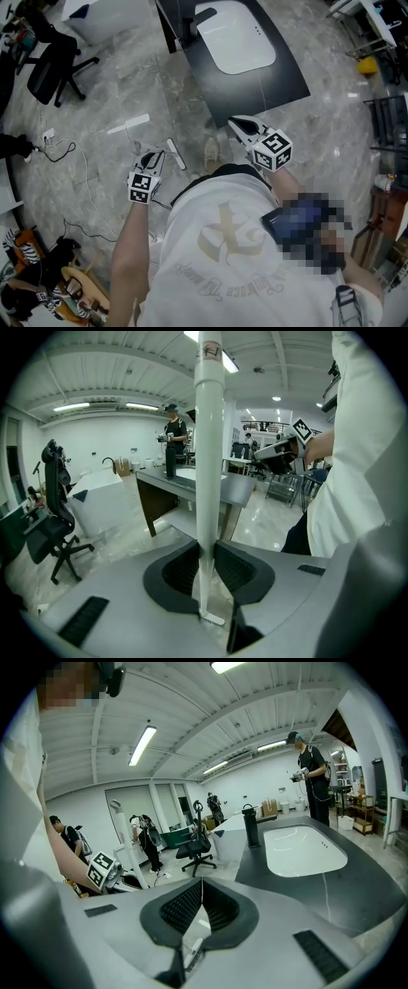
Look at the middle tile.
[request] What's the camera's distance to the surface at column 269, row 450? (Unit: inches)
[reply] 8.2 inches
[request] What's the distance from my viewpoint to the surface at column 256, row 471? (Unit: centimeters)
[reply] 295.5 centimeters
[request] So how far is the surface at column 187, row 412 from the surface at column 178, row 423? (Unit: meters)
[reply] 3.222 meters
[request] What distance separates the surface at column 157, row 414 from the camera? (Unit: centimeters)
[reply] 340.5 centimeters
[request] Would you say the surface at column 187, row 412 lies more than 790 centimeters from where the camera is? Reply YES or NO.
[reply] NO
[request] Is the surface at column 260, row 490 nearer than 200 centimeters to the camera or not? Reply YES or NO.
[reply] NO
